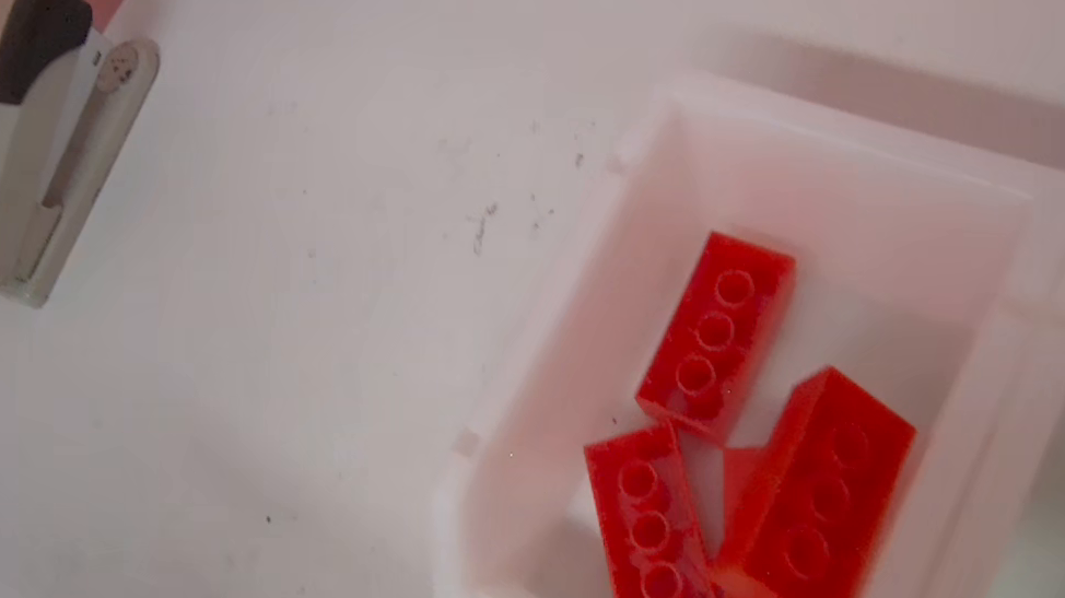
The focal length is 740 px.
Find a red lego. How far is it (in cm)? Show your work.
Location: (726, 318)
Opposite edges: (678, 424), (760, 247)
Span in the image = sqrt((760 - 678)^2 + (424 - 247)^2) = 195 px
True span ≈ 6.5 cm
Depth = focal length * true span / span in the image = 740 * 6.5 / 195 = 24.7 cm
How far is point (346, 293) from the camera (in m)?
0.335
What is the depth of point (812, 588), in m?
0.190
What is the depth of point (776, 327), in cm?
25.9
